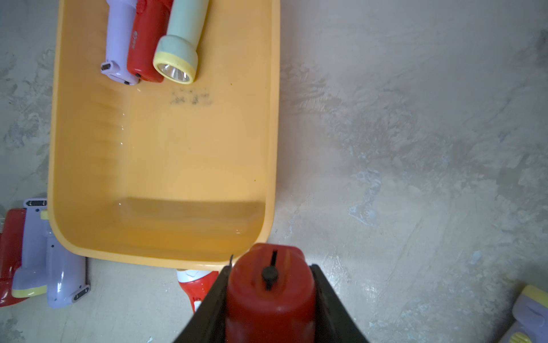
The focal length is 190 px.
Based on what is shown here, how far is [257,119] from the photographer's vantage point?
243mm

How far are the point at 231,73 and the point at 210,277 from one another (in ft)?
0.758

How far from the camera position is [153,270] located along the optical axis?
0.861 feet

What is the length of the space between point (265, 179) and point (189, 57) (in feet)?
0.530

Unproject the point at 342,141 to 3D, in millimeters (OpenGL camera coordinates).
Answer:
(85, 31, -225)

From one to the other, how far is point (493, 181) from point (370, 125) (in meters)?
0.131

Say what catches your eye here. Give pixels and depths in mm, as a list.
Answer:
- red plastic flashlight (270, 314): 65 mm
- shallow yellow-orange plastic tray (148, 261): 178 mm

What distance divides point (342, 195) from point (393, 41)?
174mm

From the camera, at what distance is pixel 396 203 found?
21.2cm

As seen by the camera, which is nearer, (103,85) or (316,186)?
(316,186)

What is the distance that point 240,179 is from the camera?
9.62 inches

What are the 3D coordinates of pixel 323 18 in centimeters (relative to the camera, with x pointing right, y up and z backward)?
(6.5, 17.3, -23.5)

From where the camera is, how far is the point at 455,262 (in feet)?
0.654

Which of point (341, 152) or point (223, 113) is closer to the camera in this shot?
point (341, 152)

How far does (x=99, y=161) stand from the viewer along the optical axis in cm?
25.4

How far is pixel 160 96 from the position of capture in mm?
272

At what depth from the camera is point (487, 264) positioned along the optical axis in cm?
19.4

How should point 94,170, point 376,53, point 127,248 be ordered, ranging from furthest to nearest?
point 94,170 > point 376,53 > point 127,248
